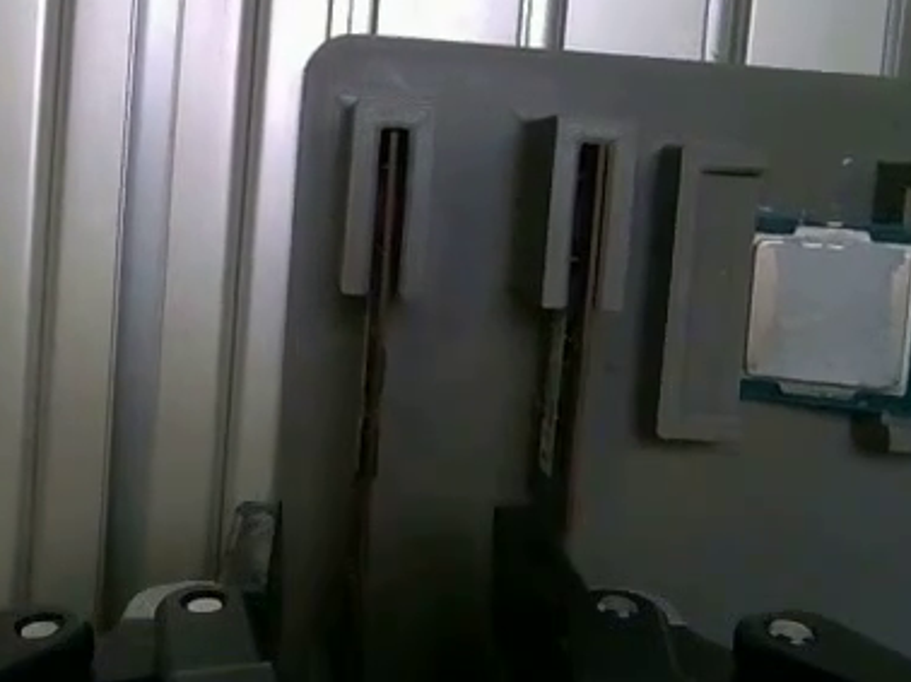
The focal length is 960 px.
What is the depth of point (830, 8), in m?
0.198
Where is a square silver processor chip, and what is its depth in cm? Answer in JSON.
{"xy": [837, 297], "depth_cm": 18.5}
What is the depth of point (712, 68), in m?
0.190
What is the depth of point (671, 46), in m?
0.196
